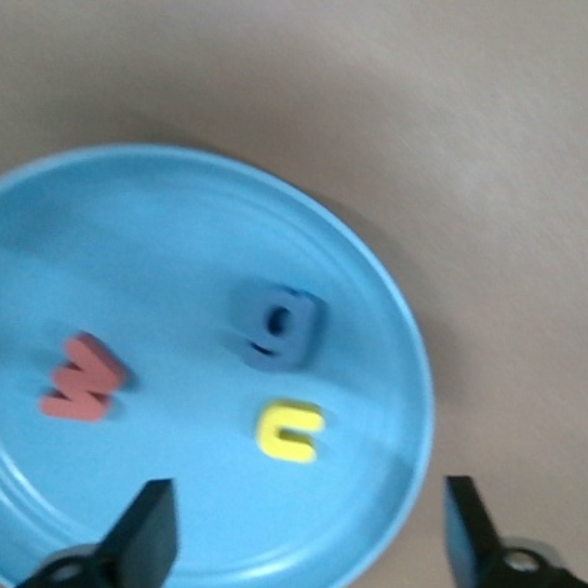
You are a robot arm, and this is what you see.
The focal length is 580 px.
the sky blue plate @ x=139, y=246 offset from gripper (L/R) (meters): left: 0.064
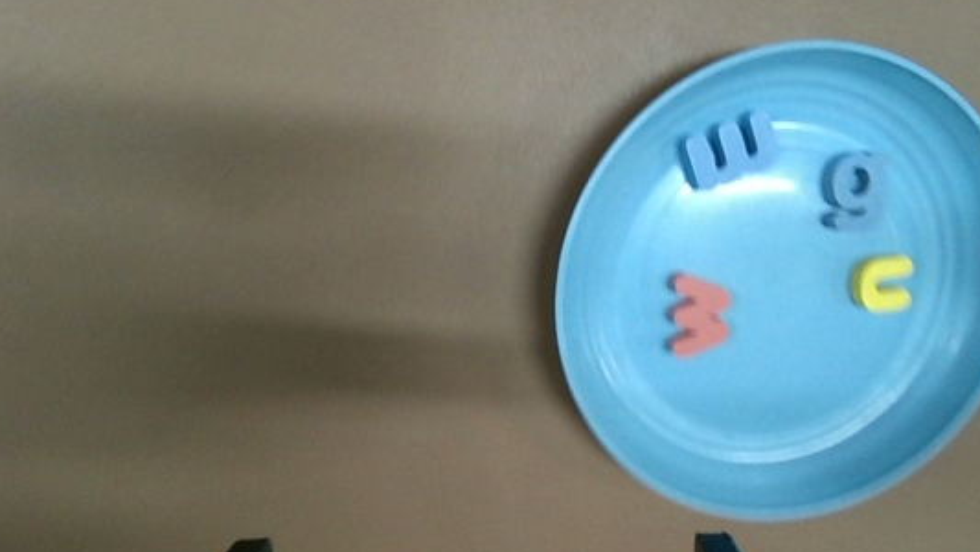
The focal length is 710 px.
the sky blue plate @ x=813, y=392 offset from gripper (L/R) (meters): right: 0.135
